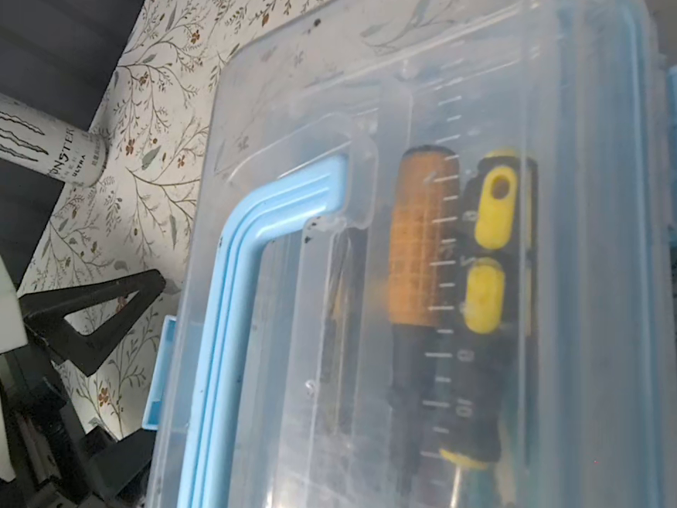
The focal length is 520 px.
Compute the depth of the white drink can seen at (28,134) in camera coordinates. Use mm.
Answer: Roughly 503 mm.
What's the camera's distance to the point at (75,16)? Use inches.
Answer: Roughly 24.0 in.
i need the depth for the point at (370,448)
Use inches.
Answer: Roughly 5.1 in.
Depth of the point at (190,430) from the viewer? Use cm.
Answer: Roughly 16.0 cm.
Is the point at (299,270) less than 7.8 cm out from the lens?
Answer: No.
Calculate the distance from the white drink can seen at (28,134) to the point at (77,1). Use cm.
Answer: Roughly 19.8 cm.
